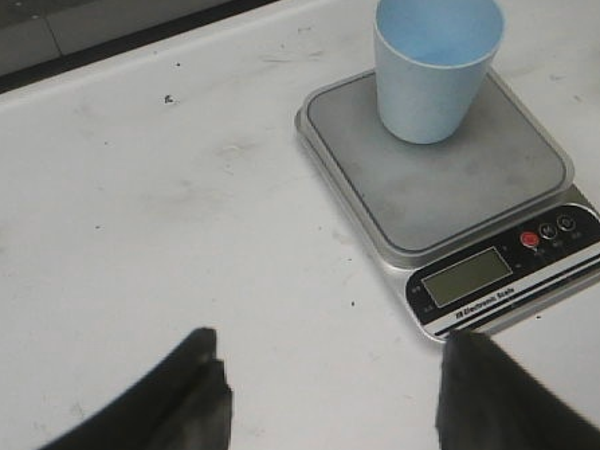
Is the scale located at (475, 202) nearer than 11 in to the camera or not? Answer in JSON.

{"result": false}

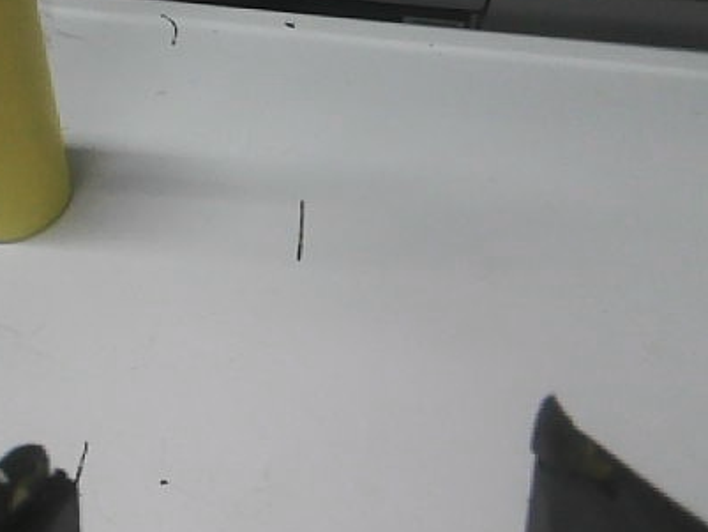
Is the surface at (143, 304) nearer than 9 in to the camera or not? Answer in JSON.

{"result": false}

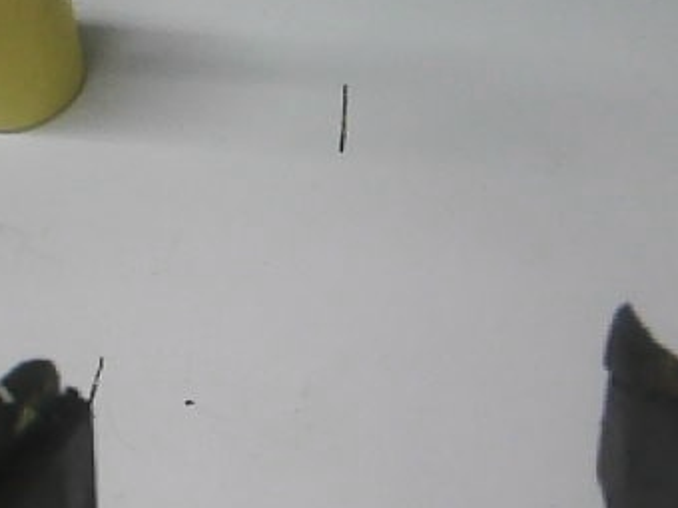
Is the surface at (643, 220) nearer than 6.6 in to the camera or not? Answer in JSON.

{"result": false}

